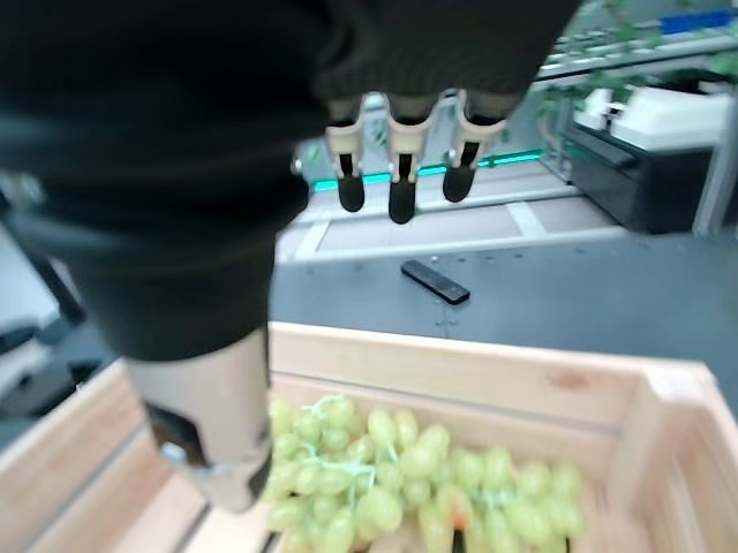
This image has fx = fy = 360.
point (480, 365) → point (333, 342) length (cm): 10
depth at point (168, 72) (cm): 4
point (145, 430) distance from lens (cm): 30
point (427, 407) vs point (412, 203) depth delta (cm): 10
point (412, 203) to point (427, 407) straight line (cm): 16
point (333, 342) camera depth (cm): 28
